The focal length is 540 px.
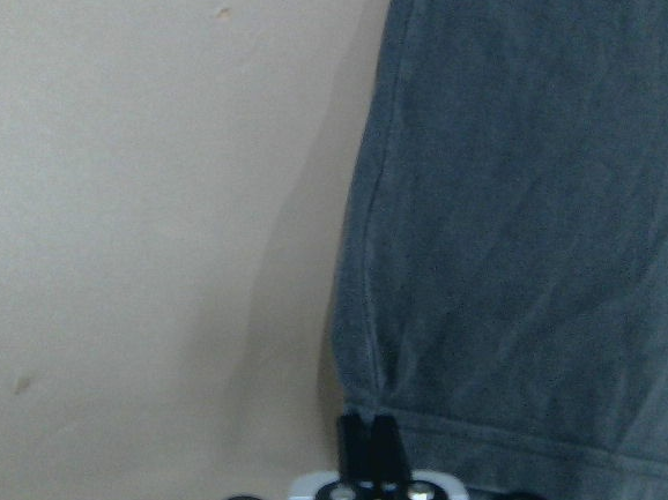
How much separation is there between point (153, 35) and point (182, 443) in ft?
0.407

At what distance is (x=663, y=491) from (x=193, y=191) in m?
0.194

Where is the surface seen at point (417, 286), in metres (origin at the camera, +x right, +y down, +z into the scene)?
(0.027, 0.012, 0.175)

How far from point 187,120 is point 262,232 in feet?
0.139

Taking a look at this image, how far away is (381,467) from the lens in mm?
125

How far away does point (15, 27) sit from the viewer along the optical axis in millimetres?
151

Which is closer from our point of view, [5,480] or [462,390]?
[5,480]

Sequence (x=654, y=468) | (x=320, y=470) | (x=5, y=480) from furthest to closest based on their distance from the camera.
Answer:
(x=654, y=468) > (x=320, y=470) > (x=5, y=480)

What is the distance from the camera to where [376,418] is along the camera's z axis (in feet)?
0.481

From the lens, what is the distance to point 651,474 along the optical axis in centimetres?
19.0

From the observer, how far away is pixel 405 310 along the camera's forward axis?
0.568 ft

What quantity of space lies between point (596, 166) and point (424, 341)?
0.097m

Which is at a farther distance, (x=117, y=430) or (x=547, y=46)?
(x=547, y=46)

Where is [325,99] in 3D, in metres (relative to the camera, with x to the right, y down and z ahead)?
(-0.003, -0.053, 0.188)

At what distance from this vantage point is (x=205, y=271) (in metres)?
0.164

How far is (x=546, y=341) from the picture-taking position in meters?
0.185

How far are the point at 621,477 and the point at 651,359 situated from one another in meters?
0.044

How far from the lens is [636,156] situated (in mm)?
210

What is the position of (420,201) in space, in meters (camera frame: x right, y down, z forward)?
(0.028, -0.016, 0.178)

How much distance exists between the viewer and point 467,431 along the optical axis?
17.5cm

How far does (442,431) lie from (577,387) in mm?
52

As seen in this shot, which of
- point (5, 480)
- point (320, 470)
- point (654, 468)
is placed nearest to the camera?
point (5, 480)
